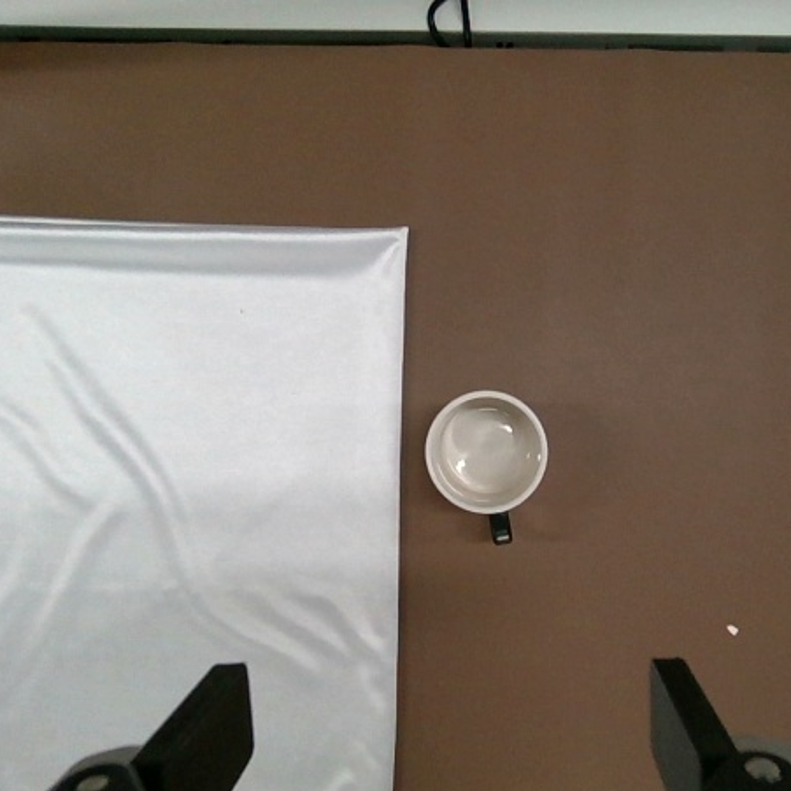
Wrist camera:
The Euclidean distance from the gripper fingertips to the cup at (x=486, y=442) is 44.6 centimetres.
